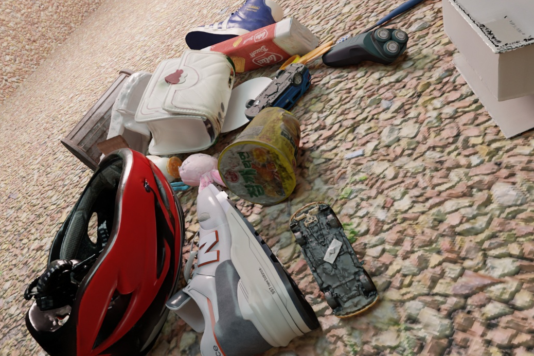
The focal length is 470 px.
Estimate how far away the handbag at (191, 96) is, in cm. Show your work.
Opposite edges: (186, 50), (185, 153)
True size across the view ≈ 17.8 cm
Size in pixels = √((186 − 185)² + (153 − 50)²) = 103 px
Depth = focal length × true size / size in pixels = 470 × 17.8 / 103 = 81.2 cm
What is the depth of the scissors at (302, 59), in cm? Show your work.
Opposite edges: (277, 70), (333, 43)
True size across the view ≈ 10.0 cm
Size in pixels = √((333 − 277)² + (70 − 43)²) = 62 px
Depth = focal length × true size / size in pixels = 470 × 10.0 / 62 = 75.8 cm
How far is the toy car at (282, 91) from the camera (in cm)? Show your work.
Opposite edges: (249, 120), (306, 66)
True size across the view ≈ 12.2 cm
Size in pixels = √((306 − 249)² + (120 − 66)²) = 79 px
Depth = focal length × true size / size in pixels = 470 × 12.2 / 79 = 72.6 cm
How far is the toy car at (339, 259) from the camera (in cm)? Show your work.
Opposite edges: (303, 206), (361, 312)
True size across the view ≈ 11.7 cm
Size in pixels = √((361 − 303)² + (312 − 206)²) = 121 px
Depth = focal length × true size / size in pixels = 470 × 11.7 / 121 = 45.4 cm
